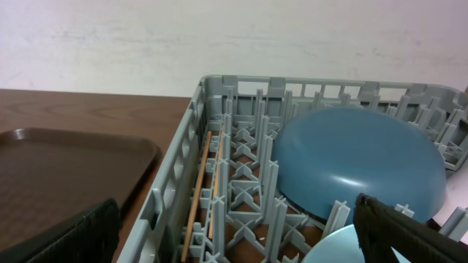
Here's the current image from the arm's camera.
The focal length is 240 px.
Query: From the fingertips, how far forward (along the gripper axis) is the chopstick near (x=208, y=134)? (in cm)
Result: 32.0 centimetres.
Query: Please say if the chopstick near (x=208, y=134) is on the left or right of the tool.
Result: Left.
